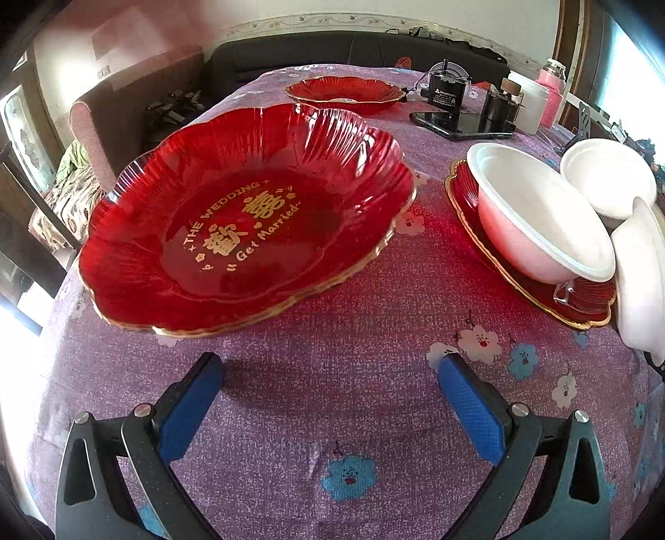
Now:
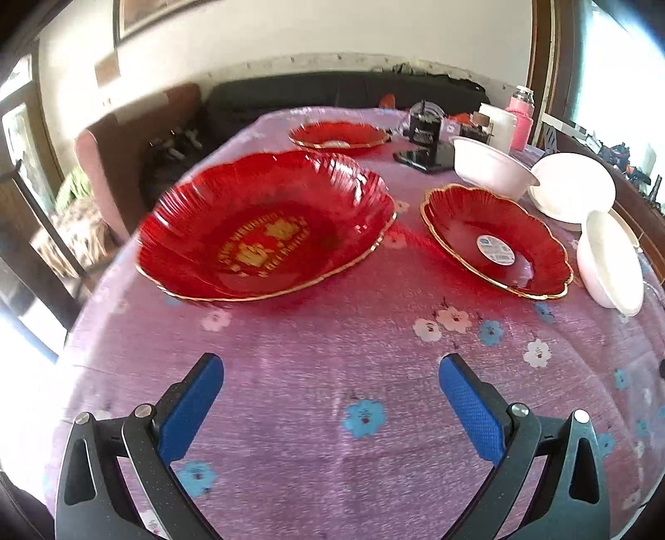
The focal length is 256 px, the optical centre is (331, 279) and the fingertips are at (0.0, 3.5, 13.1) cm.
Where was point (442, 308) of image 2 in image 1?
[467, 327]
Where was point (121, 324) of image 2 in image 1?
[79, 330]
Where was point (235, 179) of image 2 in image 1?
[212, 141]
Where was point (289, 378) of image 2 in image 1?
[256, 420]
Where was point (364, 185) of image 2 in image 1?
[371, 148]
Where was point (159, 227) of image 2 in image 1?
[111, 208]
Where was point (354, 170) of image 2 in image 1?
[359, 128]
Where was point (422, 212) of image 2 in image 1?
[447, 189]
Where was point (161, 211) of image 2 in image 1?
[117, 186]
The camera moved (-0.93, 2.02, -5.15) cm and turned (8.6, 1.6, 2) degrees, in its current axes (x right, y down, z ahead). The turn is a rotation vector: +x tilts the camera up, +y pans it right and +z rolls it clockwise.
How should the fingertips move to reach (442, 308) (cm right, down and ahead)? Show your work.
Same point in image 1: (467, 327)
Lens distortion: significant, but it mostly cancels in the depth
With the camera's turn undone = (467, 327) rotated by (-8.6, -1.6, -2) degrees = (465, 362)
Shift in y = 362 − 308 = 54 px
Pixels from centre = 362 − 279 = 83 px
Depth = (focal length × move down − pixels from centre × move ahead) / shift = (256 × 2.02 − 83 × (-5.15)) / 54 = (517.12 − (-427.45)) / 54 = 944.57 / 54 = 17.5 cm
Right of the camera ≈ 8.2 cm
Down from the camera ≈ 2.1 cm
From the fingertips = (right, down, depth) − fingertips = (8.2, 2.1, 17.5) − (0.0, 3.5, 13.1) = (8.2, -1.4, 4.4) cm
Between the fingers? no
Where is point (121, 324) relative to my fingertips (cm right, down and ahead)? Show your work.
Same point in image 1: (79, 330)
Lens distortion: too large to triangulate
Estimated depth ≈ 14.5 cm
Right of the camera ≈ -16.1 cm
Down from the camera ≈ 3.4 cm
From the fingertips = (right, down, depth) − fingertips = (-16.1, 3.4, 14.5) − (0.0, 3.5, 13.1) = (-16.1, -0.1, 1.4) cm
Between the fingers? no
